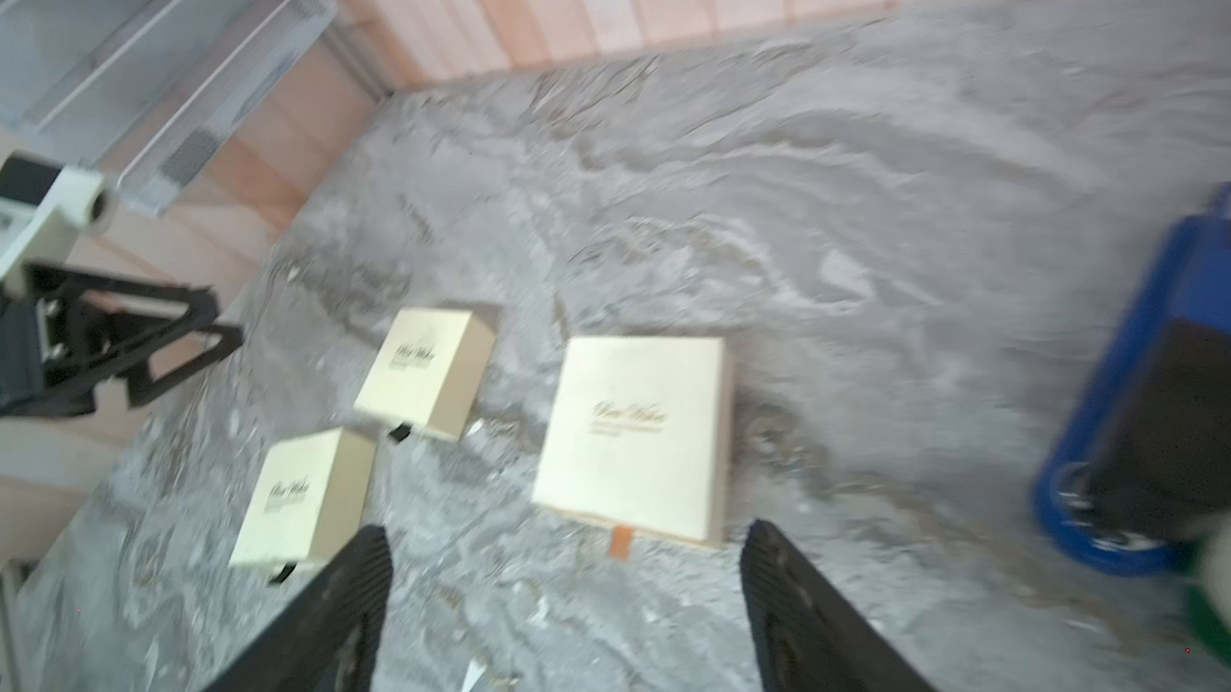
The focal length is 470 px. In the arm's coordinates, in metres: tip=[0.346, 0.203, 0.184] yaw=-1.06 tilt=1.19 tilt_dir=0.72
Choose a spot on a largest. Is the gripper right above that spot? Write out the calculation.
Largest: at (635, 436)
Where the gripper would land: (743, 631)
Error right in the picture ≈ -0.031 m
Error up in the picture ≈ 0.076 m
Picture right, in the arm's axes = (cos(yaw), sin(yaw)) = (cos(-1.06), sin(-1.06)) = (0.489, -0.872)
Picture up, in the arm's axes = (-sin(yaw), cos(yaw)) = (0.872, 0.489)
Move = error right · picture right + error up · picture up = -0.031 · (0.489, -0.872) + 0.076 · (0.872, 0.489) = (0.051, 0.064) m
Target = tip + move = (0.346, 0.203) + (0.051, 0.064) = (0.397, 0.267) m
Length of the move = √(0.051² + 0.064²) = 0.082 m
Lined up (within 0.02 m)? 0.082 ≥ 0.02, so no
